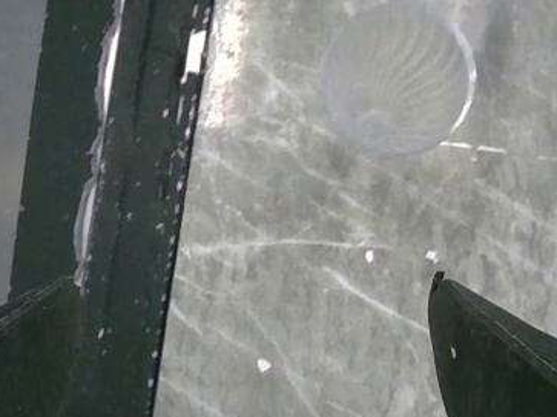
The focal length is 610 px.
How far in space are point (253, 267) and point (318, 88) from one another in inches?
5.23

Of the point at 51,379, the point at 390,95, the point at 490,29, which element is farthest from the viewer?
the point at 490,29

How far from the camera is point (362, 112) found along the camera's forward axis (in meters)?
0.22

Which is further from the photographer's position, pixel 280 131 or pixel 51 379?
pixel 280 131

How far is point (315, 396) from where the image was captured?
16.54 inches

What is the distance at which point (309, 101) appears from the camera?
42.1 cm

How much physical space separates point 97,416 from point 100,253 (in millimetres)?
117

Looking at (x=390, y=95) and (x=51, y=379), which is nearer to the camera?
(x=51, y=379)

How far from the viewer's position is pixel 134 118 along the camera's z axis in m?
0.43

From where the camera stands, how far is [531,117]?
408 mm

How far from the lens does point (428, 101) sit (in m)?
0.21

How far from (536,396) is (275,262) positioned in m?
0.34

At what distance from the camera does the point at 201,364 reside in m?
0.43

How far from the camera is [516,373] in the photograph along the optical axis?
3.71 inches

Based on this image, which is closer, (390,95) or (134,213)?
(390,95)

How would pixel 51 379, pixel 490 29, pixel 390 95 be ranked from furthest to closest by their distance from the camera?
pixel 490 29, pixel 390 95, pixel 51 379

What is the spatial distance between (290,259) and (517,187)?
0.16 metres

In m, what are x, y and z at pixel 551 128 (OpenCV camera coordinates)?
(0.184, -0.054, 0.407)

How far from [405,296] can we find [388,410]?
0.08 m

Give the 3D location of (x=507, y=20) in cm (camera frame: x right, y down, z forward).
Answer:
(15.5, -12.7, 41.0)

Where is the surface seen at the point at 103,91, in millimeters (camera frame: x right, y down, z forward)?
(-124, -83, 428)

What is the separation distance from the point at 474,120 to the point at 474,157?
0.082 feet

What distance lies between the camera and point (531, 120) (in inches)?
16.08
